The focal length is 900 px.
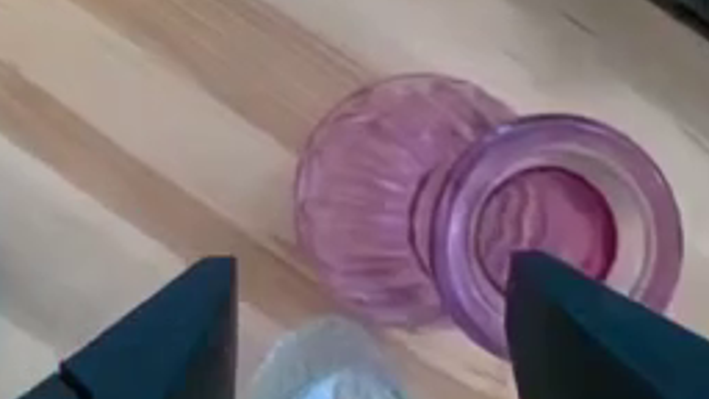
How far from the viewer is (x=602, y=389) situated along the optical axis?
0.083 metres

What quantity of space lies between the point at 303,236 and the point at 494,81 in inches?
2.91

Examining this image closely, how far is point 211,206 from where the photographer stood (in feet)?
0.866

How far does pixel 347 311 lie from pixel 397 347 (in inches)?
0.70

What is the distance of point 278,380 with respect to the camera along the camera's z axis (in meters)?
0.266

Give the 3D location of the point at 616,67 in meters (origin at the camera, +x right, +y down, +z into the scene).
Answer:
(0.077, -0.039, 0.272)

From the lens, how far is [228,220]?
26.5 centimetres

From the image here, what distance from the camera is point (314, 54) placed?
0.870 ft

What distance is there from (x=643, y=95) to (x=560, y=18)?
34 millimetres

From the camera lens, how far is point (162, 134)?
0.860ft

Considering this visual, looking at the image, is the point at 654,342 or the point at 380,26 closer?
the point at 654,342

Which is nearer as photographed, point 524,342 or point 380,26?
point 524,342

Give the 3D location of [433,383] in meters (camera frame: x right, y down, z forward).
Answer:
(0.023, 0.054, 0.271)

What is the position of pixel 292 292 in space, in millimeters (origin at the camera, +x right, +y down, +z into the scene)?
(-19, 27, 267)

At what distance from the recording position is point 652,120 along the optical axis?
274 mm

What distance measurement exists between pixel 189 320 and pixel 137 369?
0.44 inches

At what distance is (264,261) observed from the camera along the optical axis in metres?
0.266

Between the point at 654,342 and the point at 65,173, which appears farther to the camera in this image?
the point at 65,173

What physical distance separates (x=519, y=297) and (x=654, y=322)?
0.019 m

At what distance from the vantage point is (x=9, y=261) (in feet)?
0.851
